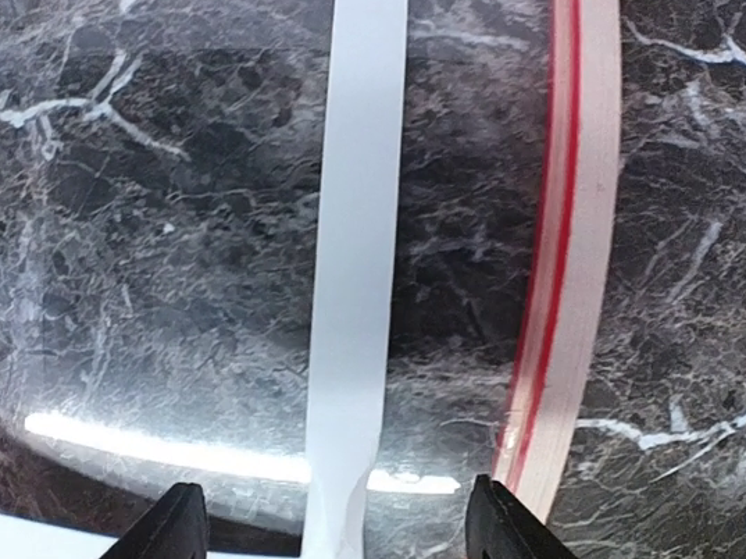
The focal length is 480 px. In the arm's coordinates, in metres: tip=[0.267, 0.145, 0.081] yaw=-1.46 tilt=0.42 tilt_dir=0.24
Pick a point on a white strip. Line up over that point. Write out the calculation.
White strip: at (367, 64)
Where the gripper would land: (348, 405)
Offset right in the picture ≈ 0.007 m
Offset up in the picture ≈ 0.121 m
Picture right, in the arm's axes = (cos(yaw), sin(yaw)) = (cos(-1.46), sin(-1.46)) = (0.111, -0.994)
Picture up, in the arm's axes = (-sin(yaw), cos(yaw)) = (0.994, 0.111)
Move = offset right × picture right + offset up × picture up = 0.007 × (0.111, -0.994) + 0.121 × (0.994, 0.111) = (0.121, 0.006) m
New position = tip + move = (0.267, 0.145) + (0.121, 0.006) = (0.388, 0.151) m
Distance to move = √(0.121² + 0.006²) = 0.121 m
Lined up before moving (within 0.02 m)? 0.121 ≥ 0.02, so no
